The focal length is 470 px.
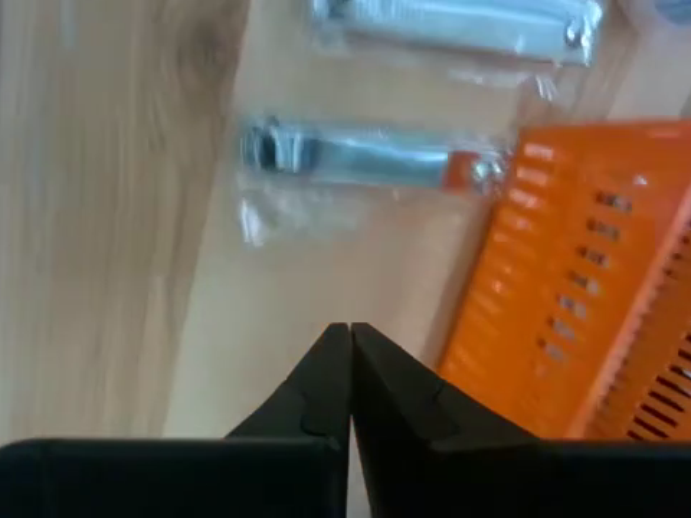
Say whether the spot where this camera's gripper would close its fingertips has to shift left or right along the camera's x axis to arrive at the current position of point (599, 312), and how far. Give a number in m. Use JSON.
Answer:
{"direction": "right", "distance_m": 0.061}

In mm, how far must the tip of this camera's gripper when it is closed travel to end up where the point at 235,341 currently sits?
40

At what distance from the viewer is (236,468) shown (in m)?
0.033

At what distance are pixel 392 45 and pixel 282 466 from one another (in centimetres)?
11.1

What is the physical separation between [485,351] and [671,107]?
12.5 centimetres

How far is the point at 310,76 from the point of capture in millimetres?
112

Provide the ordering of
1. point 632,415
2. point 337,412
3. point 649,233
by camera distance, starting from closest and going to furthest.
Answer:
point 337,412
point 649,233
point 632,415

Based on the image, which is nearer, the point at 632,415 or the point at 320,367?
the point at 320,367

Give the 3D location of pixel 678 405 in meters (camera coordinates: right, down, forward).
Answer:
(0.134, 0.059, 0.195)

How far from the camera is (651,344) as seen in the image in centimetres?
20.6

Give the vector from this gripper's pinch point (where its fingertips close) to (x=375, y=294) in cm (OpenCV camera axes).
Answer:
(0.7, -0.9, 4.1)

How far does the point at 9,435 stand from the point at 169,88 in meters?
0.093

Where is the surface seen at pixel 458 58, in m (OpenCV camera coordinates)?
(0.031, -0.055, 0.130)

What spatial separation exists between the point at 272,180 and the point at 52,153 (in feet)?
0.161

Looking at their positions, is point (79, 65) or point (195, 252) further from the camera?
point (195, 252)

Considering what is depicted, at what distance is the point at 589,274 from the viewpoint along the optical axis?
0.408ft

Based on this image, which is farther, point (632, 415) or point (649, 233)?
point (632, 415)

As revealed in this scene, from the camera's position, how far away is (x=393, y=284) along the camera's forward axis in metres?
0.153

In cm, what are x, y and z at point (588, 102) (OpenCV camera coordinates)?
(8.2, -5.3, 16.4)

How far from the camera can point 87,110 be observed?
0.297 feet

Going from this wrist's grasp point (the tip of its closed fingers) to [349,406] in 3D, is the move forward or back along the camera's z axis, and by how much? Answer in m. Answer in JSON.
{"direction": "back", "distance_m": 0.042}

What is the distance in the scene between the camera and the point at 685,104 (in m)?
0.193

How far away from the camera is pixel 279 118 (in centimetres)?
11.2

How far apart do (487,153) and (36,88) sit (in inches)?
4.72

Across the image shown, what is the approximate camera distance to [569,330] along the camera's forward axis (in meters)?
0.128

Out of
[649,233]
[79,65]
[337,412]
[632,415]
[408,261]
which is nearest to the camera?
[337,412]
